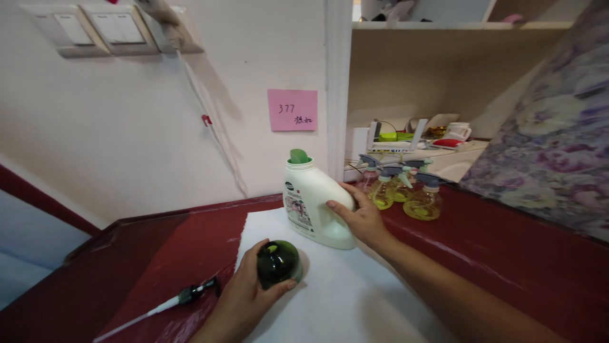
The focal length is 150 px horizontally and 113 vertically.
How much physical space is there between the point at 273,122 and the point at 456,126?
90.0 cm

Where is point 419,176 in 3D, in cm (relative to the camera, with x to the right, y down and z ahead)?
(30.1, 1.6, 37.6)

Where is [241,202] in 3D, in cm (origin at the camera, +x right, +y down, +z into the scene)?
(-22.0, 15.9, 56.8)

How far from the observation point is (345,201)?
28.2cm

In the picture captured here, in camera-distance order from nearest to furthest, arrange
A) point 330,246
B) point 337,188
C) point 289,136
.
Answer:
1. point 337,188
2. point 330,246
3. point 289,136

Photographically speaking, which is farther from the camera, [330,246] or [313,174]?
[330,246]

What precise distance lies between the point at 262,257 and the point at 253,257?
16 millimetres

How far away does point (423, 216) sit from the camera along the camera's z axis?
1.335 feet

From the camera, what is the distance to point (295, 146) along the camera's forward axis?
493 millimetres

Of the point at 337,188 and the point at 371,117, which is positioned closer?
the point at 337,188

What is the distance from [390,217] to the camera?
0.432 meters

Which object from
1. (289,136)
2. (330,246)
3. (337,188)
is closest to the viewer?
(337,188)

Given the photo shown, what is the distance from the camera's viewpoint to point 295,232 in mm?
405

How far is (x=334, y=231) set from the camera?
1.056ft

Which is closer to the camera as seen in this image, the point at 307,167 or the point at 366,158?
the point at 307,167

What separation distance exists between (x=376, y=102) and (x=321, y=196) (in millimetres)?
954

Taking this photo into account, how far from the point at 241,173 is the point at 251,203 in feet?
0.500

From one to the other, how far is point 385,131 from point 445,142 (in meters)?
0.275

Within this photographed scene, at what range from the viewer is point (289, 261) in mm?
266

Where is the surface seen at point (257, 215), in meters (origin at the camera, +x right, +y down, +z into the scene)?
(-0.137, 0.191, 0.492)

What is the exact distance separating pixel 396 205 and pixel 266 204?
0.429 metres

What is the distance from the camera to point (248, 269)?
0.791 ft

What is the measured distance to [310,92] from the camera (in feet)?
1.356
